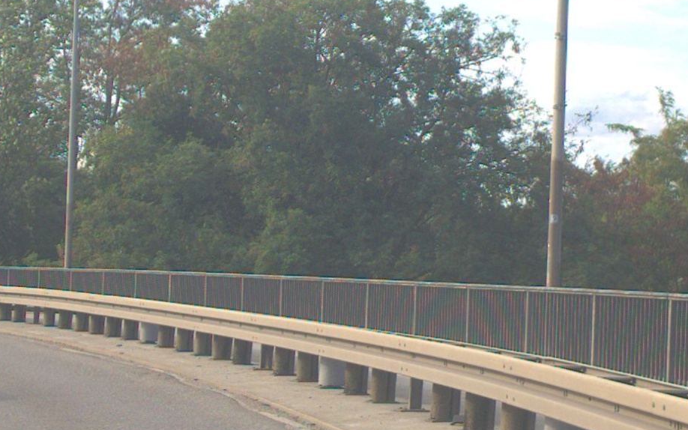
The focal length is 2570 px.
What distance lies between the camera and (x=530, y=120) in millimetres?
58121

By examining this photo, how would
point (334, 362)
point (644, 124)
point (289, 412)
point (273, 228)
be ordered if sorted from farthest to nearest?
1. point (644, 124)
2. point (273, 228)
3. point (334, 362)
4. point (289, 412)

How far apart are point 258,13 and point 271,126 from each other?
2551 millimetres

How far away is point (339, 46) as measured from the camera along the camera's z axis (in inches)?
2267

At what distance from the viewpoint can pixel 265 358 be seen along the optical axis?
100 ft

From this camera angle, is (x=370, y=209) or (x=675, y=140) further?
(x=675, y=140)

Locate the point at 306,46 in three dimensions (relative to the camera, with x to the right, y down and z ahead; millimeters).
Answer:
(-829, -3727, 57358)

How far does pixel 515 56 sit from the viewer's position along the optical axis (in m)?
60.6

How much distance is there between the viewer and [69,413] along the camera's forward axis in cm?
2268

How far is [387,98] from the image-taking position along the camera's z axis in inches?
2242

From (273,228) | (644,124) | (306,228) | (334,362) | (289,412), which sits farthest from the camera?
(644,124)

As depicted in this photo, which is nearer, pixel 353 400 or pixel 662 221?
pixel 353 400

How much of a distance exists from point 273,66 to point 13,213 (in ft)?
34.6

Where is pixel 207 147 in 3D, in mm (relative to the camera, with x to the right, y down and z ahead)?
(-3127, -1542, 59149)

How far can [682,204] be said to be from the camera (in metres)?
69.7

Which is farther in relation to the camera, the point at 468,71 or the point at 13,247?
the point at 13,247

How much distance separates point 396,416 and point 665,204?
43.7 meters

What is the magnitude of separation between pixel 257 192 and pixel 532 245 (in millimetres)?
7521

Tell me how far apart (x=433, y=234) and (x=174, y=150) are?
6.29m

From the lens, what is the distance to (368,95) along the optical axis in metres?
57.1

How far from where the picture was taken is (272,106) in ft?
186

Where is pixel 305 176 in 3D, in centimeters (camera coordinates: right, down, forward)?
(-85, -85, 5676)

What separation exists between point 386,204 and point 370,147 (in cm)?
134
